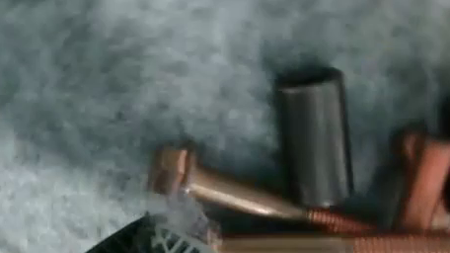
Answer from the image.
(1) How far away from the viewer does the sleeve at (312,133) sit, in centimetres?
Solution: 11.8
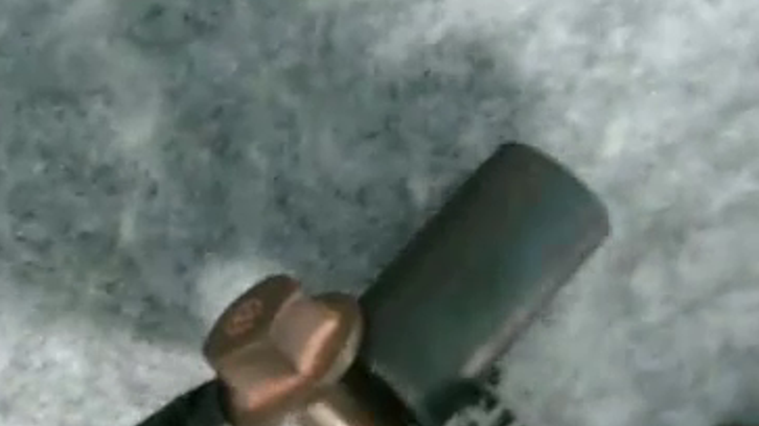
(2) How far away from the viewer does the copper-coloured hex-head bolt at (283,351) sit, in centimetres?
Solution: 10.1
